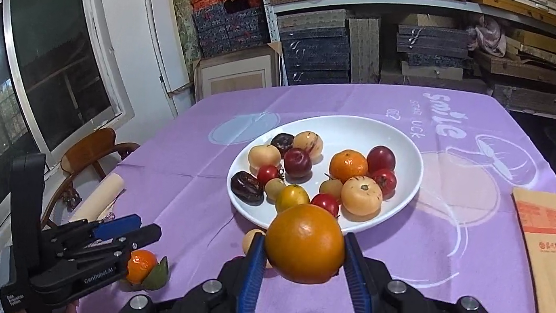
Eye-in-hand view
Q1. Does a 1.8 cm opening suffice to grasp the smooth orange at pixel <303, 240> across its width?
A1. no

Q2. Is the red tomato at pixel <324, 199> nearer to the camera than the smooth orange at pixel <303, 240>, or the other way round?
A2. smooth orange

